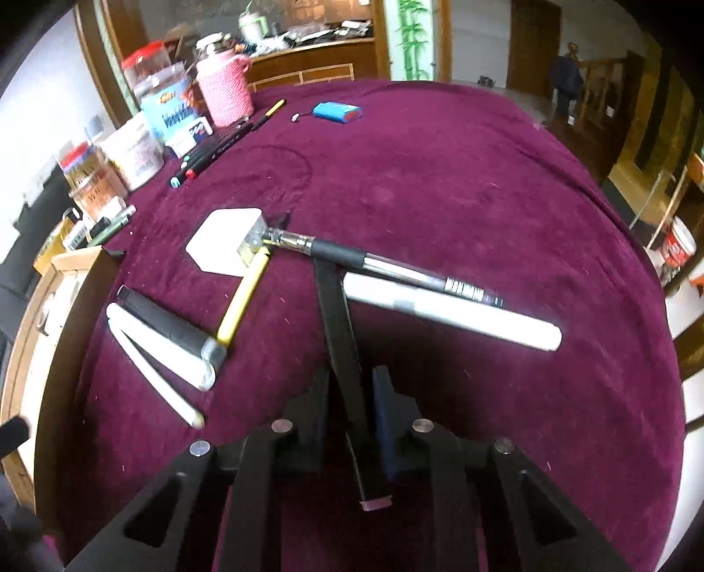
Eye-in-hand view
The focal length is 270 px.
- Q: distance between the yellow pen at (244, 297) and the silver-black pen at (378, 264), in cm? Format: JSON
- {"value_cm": 8.4}
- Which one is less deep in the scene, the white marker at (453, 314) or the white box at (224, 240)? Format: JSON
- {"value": "white marker"}
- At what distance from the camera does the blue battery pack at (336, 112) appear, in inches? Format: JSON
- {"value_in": 11.7}
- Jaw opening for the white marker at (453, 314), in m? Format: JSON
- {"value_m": 0.015}
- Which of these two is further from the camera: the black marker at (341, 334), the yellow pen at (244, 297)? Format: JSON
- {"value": "yellow pen"}
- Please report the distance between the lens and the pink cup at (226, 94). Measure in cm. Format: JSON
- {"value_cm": 31.8}
